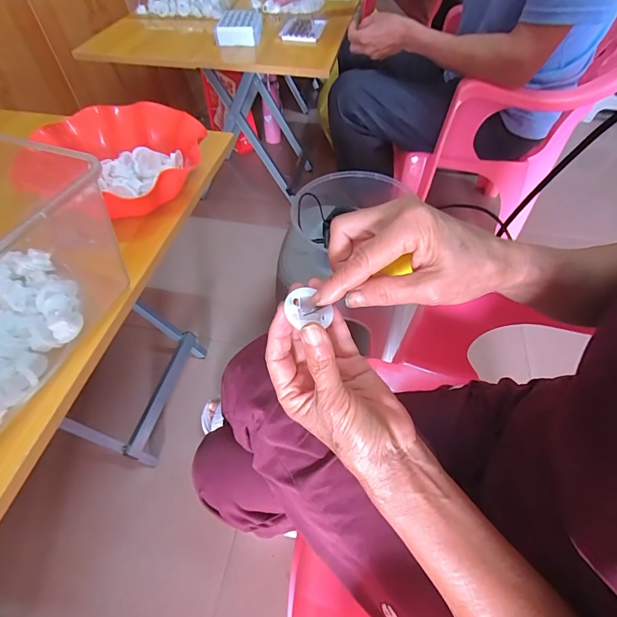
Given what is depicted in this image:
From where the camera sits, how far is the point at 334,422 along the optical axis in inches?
8.87

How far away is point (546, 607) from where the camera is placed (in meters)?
0.222

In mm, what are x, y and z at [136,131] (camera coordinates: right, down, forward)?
(-264, -271, 555)

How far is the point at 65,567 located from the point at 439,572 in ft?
2.430

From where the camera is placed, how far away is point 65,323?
34.0cm

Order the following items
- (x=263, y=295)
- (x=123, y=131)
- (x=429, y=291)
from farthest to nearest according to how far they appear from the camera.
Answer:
(x=263, y=295) → (x=123, y=131) → (x=429, y=291)

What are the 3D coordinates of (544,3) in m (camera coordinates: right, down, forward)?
(0.386, -0.499, 0.591)

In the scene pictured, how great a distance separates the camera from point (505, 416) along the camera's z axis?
38.1 cm

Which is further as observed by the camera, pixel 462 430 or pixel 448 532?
pixel 462 430

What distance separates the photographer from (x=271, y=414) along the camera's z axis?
0.994 feet

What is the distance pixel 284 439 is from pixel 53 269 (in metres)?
0.327

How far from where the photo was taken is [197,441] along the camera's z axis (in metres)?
0.798

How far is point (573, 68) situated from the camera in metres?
0.730

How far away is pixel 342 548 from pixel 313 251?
20.29 inches

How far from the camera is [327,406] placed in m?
0.225

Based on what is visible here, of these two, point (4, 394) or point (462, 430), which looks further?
point (462, 430)

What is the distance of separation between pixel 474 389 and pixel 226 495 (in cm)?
29.7

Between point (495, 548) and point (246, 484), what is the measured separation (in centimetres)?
21.5

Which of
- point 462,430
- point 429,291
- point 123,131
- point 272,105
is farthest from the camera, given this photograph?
point 272,105

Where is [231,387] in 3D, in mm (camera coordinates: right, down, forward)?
(-71, 73, 333)

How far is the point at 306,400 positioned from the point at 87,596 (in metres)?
0.690

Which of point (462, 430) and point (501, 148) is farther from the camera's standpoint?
point (501, 148)

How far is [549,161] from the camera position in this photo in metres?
0.915
